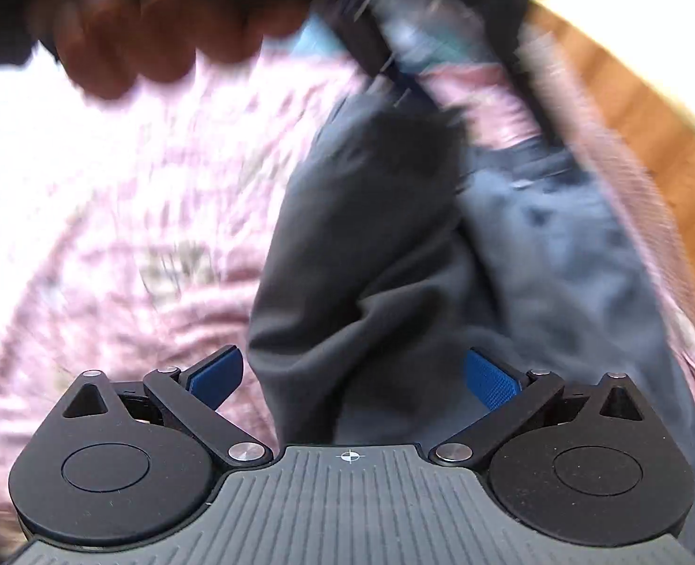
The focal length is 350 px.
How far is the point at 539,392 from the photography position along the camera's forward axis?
76mm

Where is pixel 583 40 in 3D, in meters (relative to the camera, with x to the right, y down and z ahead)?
(0.388, -0.394, 0.372)

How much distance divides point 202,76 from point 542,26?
56.8cm

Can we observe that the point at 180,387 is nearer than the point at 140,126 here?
Yes

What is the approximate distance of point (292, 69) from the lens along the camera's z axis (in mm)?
414

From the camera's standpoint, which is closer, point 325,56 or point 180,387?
point 180,387

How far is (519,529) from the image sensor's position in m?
0.038

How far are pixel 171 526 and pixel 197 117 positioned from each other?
0.375 m

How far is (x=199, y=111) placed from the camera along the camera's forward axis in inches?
12.78

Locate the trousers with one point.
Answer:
[347,265]

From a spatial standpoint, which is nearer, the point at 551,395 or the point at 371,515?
the point at 371,515

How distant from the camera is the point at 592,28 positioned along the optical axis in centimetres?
35.0

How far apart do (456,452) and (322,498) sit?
0.027 m

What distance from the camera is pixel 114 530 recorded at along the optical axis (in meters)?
0.034

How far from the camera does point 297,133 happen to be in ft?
1.120

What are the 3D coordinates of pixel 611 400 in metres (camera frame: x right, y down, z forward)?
(0.070, 0.032, 0.070)

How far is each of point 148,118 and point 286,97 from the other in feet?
0.535

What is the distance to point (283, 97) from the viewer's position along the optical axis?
37.1cm
